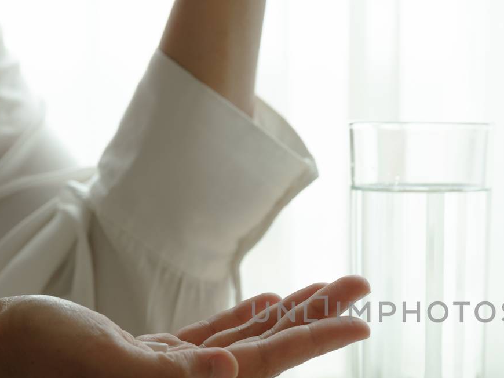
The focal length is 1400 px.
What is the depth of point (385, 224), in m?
0.62
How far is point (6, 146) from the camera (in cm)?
76.1
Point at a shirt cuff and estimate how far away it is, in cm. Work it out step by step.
Position in the image: (197, 173)
Opposite edges: (106, 150), (295, 195)
Size in the image = sqrt((295 - 106)^2 + (195 - 150)^2) = 194 px
Physical size ≈ 9.9 cm
Distance from the camera = focal length * physical size / size in the image = 1400 * 9.9 / 194 = 71.4 cm
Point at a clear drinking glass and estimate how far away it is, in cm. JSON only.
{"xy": [420, 278], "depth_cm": 62.1}
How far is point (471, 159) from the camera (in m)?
0.62
